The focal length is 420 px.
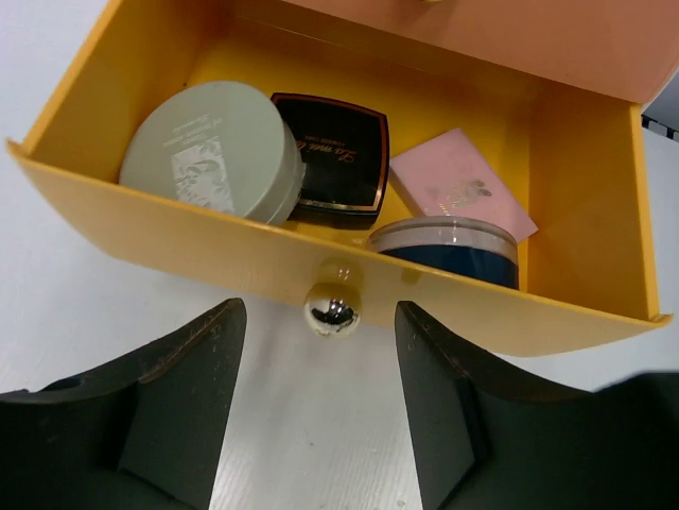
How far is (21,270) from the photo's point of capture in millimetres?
269

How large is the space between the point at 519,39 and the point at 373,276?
0.11 metres

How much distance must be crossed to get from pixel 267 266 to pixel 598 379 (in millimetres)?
288

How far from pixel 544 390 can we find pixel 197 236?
0.12m

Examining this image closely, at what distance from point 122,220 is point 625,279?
0.628 feet

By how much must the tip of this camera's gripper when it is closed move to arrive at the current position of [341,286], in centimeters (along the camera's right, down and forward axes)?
(0.8, -0.7, 1.7)

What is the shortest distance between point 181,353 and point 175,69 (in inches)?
6.68

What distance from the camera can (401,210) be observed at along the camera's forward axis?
223 mm

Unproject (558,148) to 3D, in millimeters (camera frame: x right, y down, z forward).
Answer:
(118, -60, 218)

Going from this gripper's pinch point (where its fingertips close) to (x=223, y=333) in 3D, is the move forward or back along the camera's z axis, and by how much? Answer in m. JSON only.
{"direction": "back", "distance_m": 0.027}

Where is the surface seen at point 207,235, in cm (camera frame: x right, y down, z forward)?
(-4.5, -0.9, 14.6)

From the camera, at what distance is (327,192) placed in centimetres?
19.7

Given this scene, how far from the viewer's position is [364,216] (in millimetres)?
199

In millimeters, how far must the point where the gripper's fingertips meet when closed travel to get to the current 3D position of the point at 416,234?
51

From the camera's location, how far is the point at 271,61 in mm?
238

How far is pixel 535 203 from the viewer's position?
0.734 ft

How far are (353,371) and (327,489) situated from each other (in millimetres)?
74

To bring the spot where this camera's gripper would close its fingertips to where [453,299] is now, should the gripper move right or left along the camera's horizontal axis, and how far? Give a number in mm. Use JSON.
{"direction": "right", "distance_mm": 50}

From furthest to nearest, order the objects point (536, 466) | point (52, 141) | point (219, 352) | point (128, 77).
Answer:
point (128, 77)
point (52, 141)
point (219, 352)
point (536, 466)

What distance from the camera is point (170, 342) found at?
10.0 centimetres

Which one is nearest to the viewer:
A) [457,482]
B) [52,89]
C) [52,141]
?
[457,482]

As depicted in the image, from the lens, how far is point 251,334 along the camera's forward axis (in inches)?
11.05

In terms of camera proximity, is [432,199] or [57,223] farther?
[57,223]

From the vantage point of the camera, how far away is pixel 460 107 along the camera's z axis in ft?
0.81

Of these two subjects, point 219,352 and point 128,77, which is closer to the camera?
point 219,352

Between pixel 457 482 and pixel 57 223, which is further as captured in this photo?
pixel 57 223

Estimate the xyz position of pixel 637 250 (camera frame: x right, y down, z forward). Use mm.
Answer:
(116, -4, 158)
